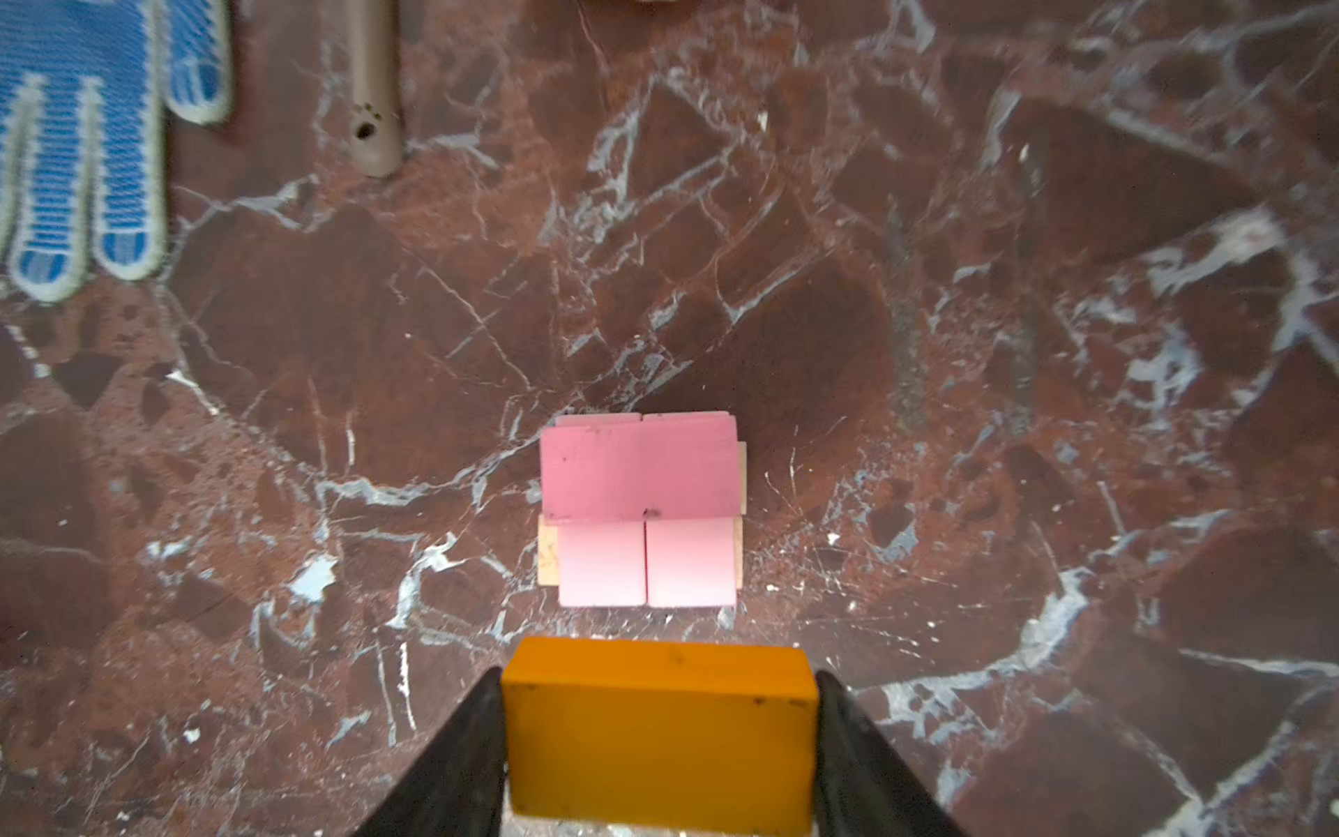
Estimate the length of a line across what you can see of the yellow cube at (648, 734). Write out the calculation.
True span ≈ 5.6 cm
Edges: (506, 729), (816, 742)
Span in pixels = √((816 - 506)² + (742 - 729)²) = 310 px
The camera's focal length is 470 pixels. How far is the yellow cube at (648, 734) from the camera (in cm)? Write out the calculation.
Depth = focal length · true span / span in pixels = 470 · 5.6 / 310 = 8.5 cm
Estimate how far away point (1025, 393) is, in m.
0.181
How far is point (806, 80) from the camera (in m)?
0.191
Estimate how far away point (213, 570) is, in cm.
19.5
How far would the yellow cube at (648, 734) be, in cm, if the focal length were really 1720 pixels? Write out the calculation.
Depth = focal length · true span / span in pixels = 1720 · 5.6 / 310 = 31.1 cm
